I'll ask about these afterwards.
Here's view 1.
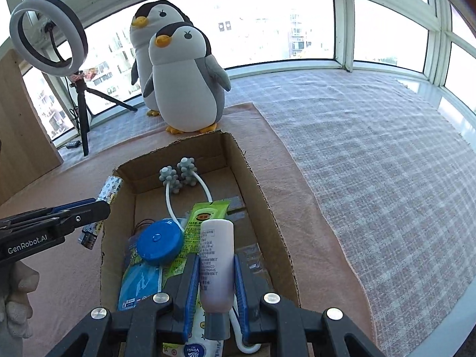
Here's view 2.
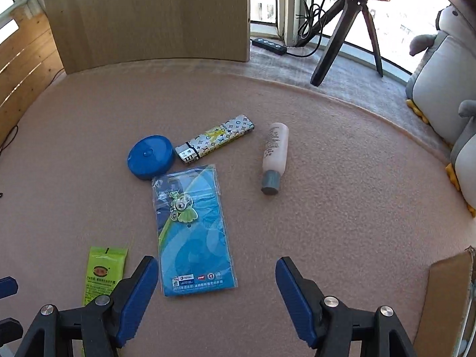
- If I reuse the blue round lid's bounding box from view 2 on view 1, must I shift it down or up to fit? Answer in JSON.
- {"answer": "down"}
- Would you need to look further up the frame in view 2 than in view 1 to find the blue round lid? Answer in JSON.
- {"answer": "yes"}
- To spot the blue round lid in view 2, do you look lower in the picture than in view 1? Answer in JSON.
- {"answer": "no"}
